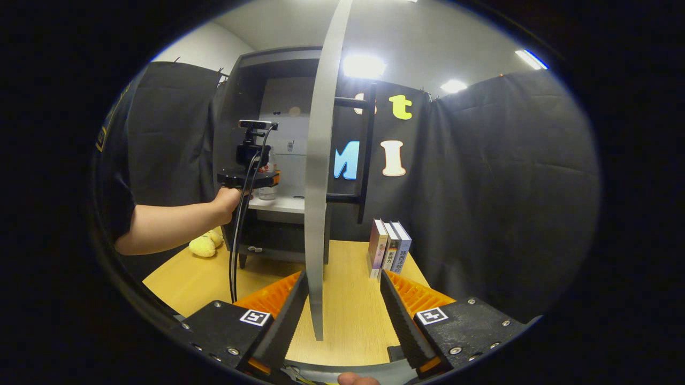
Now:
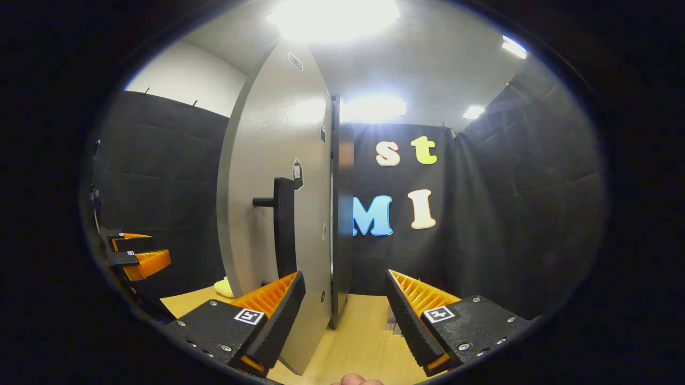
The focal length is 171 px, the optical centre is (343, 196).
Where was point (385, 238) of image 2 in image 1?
[356, 181]
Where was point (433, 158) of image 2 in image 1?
[408, 115]
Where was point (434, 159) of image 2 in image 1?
[409, 116]
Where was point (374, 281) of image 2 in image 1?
[351, 224]
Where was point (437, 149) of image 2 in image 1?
[413, 108]
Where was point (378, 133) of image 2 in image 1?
[358, 86]
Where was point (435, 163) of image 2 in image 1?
[409, 120]
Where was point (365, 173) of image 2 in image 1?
[342, 120]
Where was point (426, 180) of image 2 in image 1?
[399, 133]
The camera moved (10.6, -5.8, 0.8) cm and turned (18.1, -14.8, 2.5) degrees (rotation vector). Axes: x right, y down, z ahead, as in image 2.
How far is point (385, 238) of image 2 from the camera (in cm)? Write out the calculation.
Match in image 1: (356, 181)
Lens distortion: too large to triangulate
Depth ~ 99.0 cm
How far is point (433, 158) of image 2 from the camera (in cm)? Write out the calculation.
Match in image 1: (408, 115)
Lens distortion: too large to triangulate
Depth ~ 108.8 cm
